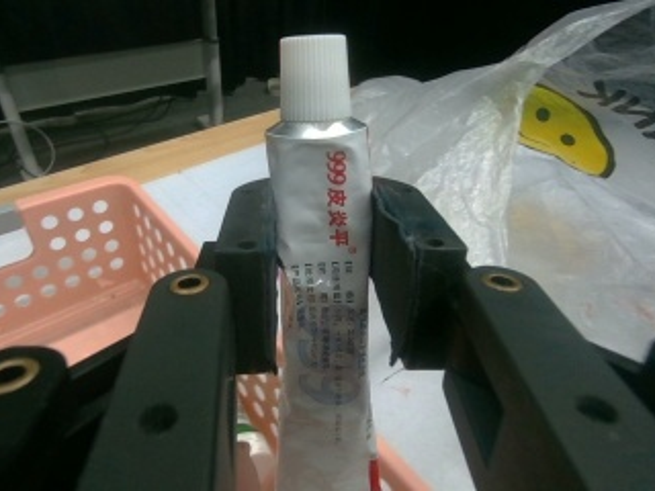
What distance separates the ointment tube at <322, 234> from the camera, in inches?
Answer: Around 3.8 inches.
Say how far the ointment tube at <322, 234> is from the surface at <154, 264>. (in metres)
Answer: Around 0.217 metres.
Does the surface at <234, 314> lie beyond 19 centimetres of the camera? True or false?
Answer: False.
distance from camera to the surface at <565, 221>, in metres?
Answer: Around 0.414 metres.
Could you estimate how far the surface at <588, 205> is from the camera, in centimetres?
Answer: Around 43.5 centimetres.
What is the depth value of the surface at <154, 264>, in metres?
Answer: Around 0.282 metres.
